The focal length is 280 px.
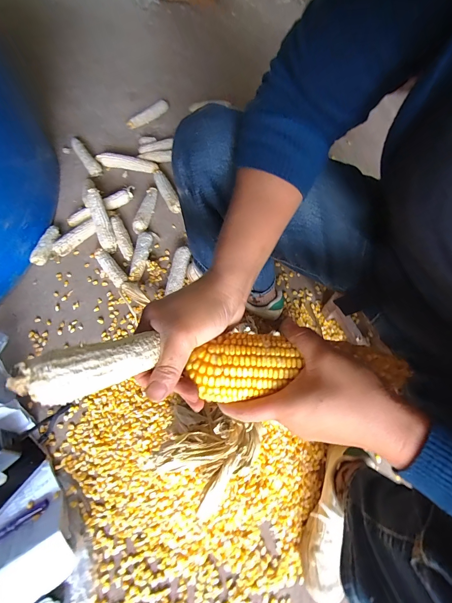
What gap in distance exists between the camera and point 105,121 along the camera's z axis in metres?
1.066

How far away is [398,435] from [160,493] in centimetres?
50.0

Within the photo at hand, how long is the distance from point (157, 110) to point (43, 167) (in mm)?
446

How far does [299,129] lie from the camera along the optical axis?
0.255 m

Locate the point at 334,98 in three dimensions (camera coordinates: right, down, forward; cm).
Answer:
(9.3, -17.3, 23.4)

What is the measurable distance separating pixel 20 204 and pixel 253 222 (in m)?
0.688

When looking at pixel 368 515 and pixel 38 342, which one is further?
pixel 38 342

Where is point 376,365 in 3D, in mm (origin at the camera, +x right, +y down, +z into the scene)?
(130, 54, 245)

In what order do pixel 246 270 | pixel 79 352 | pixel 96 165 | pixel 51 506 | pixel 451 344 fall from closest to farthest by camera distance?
pixel 79 352 → pixel 246 270 → pixel 451 344 → pixel 51 506 → pixel 96 165

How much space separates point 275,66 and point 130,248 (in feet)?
1.865

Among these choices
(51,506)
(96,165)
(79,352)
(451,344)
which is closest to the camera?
(79,352)

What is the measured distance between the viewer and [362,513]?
1.281ft

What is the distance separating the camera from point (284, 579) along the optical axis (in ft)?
1.726

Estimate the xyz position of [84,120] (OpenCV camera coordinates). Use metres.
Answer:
(-0.522, -0.671, 1.028)

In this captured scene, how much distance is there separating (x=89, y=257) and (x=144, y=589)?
696mm

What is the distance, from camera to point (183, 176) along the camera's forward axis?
0.337m

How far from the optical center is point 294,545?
54.1 centimetres

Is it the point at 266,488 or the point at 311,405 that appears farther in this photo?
the point at 266,488

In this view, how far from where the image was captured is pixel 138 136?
0.944 meters

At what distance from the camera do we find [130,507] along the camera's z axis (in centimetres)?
55.1

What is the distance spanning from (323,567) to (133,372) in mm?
526

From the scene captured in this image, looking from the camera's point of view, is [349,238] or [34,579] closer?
[349,238]

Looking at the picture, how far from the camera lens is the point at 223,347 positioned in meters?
0.244
